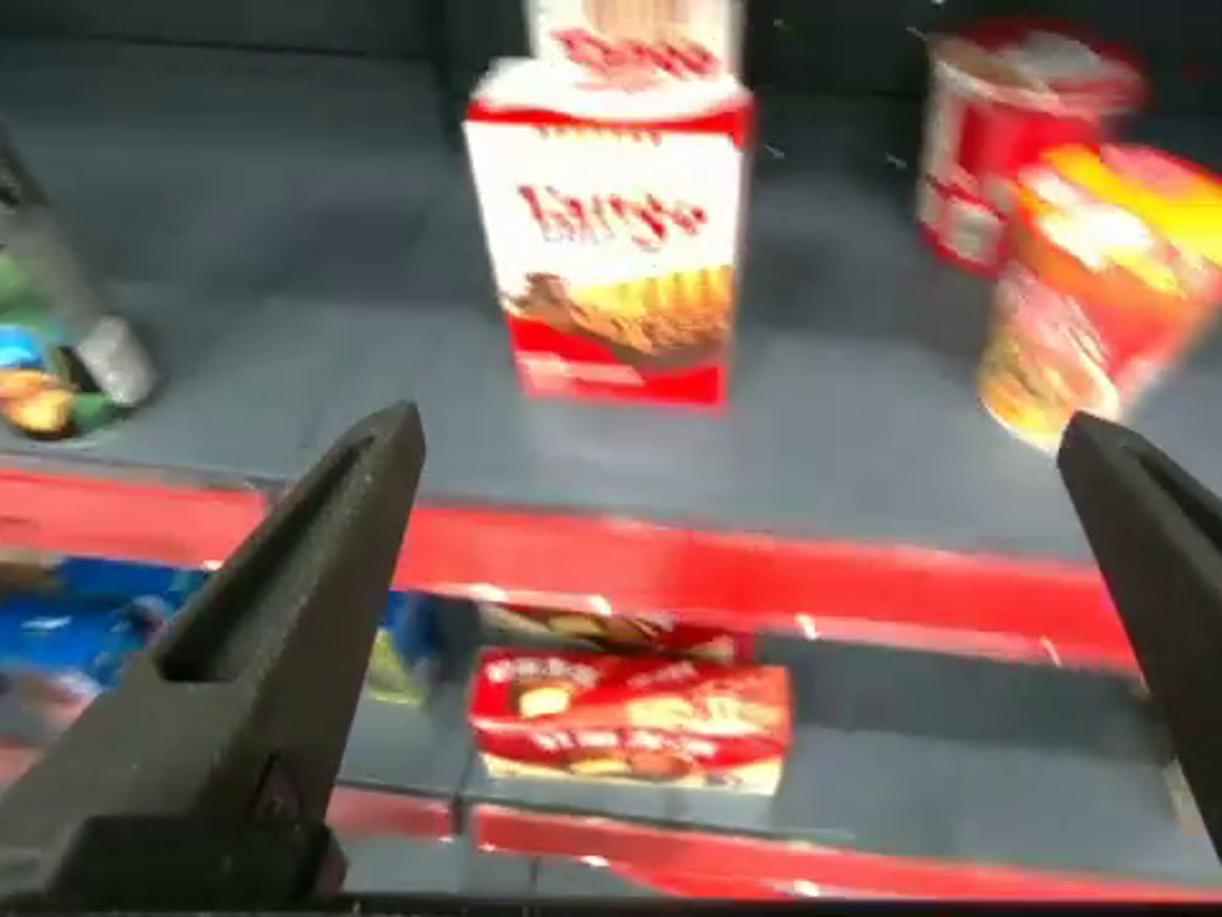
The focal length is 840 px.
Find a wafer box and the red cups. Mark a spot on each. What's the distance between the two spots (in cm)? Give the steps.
Wafer box: at (612, 217), depth ~ 32.8 cm
Red cups: at (1113, 268), depth ~ 30.2 cm
Gap in the image plane ~ 18.7 cm
Depth gap = 32.8 - 30.2 = 2.6 cm
Distance = sqrt(gap in the image plane**2 + depth gap**2) = sqrt(18.7**2 + 2.6**2) = 18.9 cm
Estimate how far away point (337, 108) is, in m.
0.552
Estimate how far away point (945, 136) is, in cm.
43.9
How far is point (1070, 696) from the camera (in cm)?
75.8
